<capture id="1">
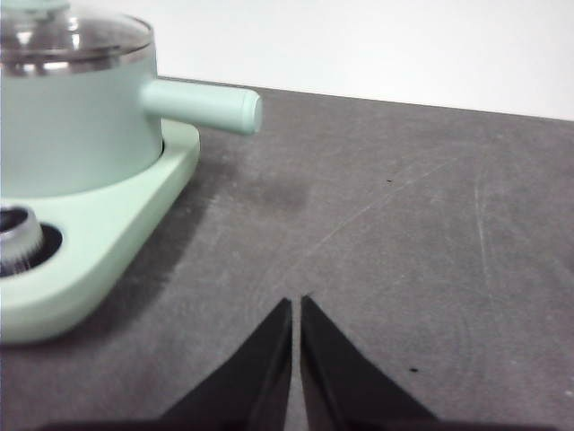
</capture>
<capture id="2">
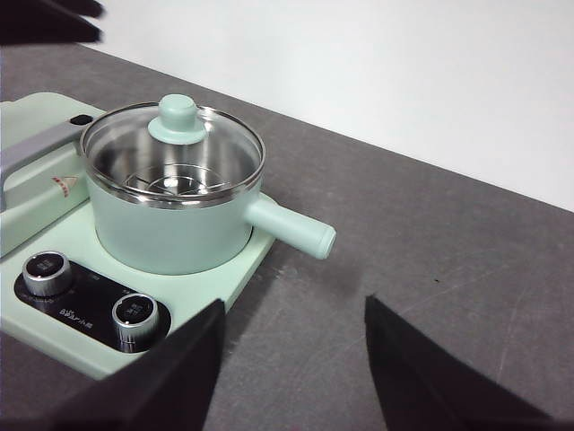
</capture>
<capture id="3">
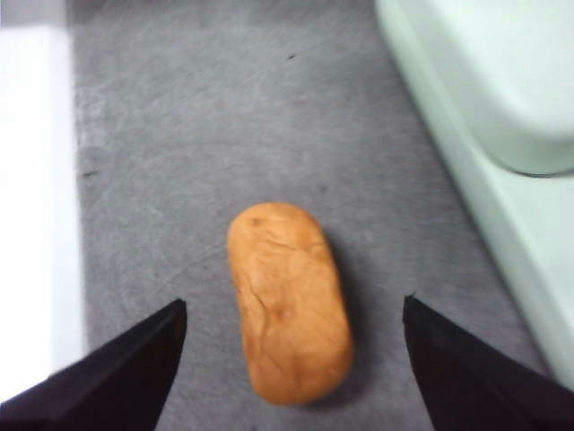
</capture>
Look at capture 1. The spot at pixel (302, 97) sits 67 cm from the camera.
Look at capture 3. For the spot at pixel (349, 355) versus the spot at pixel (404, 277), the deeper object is the spot at pixel (404, 277).
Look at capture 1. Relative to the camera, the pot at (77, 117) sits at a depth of 26 cm.
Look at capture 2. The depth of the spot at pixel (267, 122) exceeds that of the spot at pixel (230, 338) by 35 cm.
